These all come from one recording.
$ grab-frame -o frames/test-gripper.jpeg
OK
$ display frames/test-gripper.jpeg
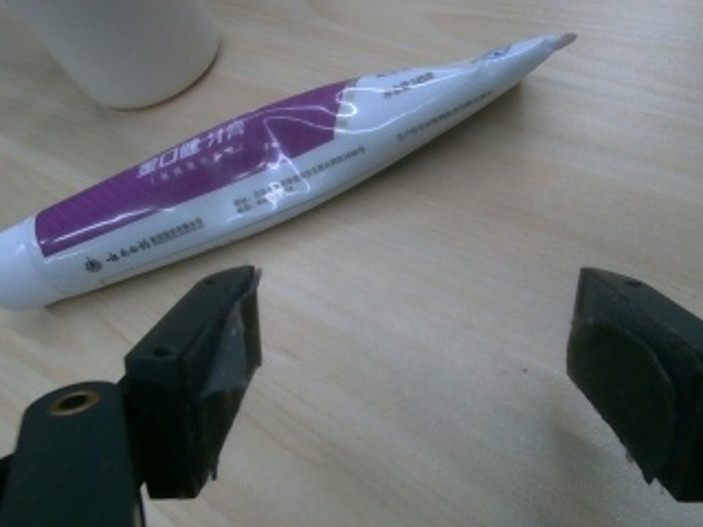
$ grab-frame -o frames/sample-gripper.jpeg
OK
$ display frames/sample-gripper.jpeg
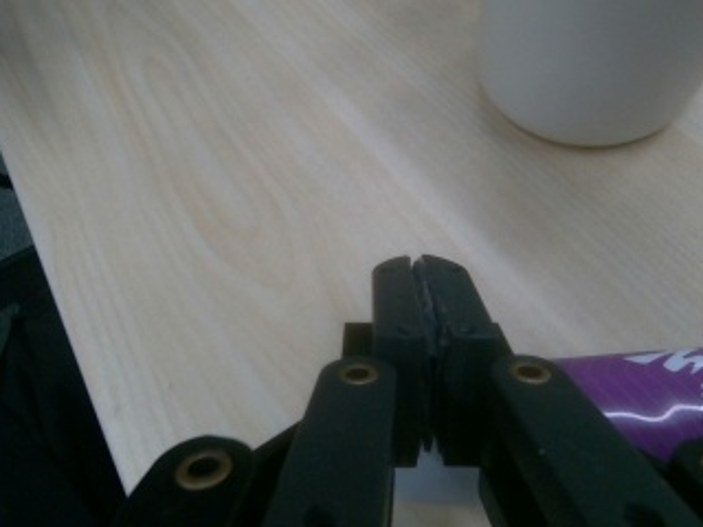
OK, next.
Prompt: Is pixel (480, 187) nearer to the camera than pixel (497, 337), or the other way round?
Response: Comparing how far pixel (497, 337) and pixel (480, 187) are from the camera, the nearer is pixel (497, 337).

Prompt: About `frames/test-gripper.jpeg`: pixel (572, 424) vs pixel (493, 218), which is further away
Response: Of the two, pixel (572, 424) and pixel (493, 218), the farther is pixel (493, 218).

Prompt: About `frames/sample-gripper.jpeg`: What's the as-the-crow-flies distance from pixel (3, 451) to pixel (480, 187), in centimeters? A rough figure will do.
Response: The estimated distance from pixel (480, 187) to pixel (3, 451) is 26 centimetres.

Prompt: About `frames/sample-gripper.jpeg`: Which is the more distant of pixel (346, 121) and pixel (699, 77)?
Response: Between pixel (699, 77) and pixel (346, 121), the one that lies farther from the camera is pixel (346, 121).

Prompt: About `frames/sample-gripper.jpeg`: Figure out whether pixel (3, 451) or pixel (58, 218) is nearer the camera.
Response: From the camera's viewpoint, the closer of pixel (58, 218) and pixel (3, 451) is pixel (58, 218).

